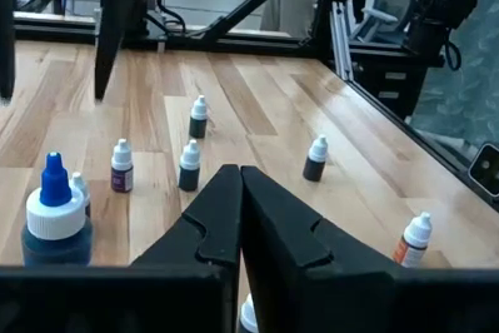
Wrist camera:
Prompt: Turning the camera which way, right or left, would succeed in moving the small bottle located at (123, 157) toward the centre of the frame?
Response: left

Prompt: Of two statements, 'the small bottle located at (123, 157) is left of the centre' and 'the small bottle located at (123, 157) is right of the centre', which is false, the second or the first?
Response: the second

